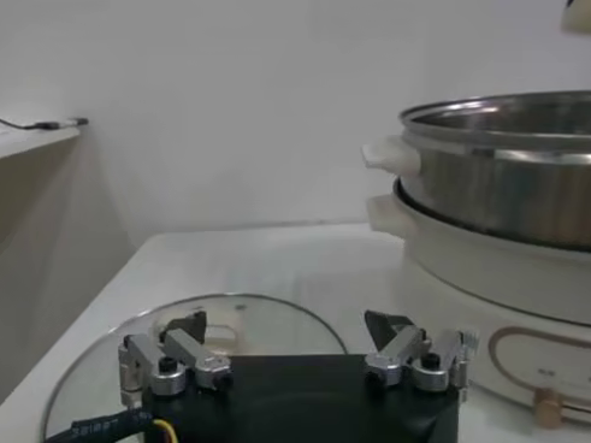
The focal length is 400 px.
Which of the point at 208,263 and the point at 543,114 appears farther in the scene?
the point at 208,263

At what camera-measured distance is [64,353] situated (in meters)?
0.415

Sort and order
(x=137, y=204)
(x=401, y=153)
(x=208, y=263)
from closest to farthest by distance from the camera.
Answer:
(x=401, y=153)
(x=208, y=263)
(x=137, y=204)

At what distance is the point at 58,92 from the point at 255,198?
387 millimetres

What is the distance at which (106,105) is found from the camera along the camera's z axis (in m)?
0.658

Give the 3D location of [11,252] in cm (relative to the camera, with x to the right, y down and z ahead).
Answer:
(-56.8, 6.1, 74.3)

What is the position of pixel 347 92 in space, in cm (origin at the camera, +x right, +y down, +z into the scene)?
(8.3, -21.0, 65.2)

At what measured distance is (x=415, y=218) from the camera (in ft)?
1.147

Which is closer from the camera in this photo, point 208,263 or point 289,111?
point 208,263

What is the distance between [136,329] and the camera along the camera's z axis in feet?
1.463

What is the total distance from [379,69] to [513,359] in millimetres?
480

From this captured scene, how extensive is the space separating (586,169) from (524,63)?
1.570 ft

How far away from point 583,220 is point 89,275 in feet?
2.576

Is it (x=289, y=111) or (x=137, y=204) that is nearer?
(x=289, y=111)

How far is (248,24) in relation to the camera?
61.8 centimetres

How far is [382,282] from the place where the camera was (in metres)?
0.530

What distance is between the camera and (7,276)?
760mm

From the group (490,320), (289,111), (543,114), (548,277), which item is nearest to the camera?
(548,277)

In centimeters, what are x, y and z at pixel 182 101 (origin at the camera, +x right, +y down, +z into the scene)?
(-19.2, -20.2, 65.7)

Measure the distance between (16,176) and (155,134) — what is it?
28.4cm

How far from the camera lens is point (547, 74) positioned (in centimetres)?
64.0

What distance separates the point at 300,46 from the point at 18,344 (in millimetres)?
844

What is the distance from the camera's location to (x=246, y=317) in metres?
0.455
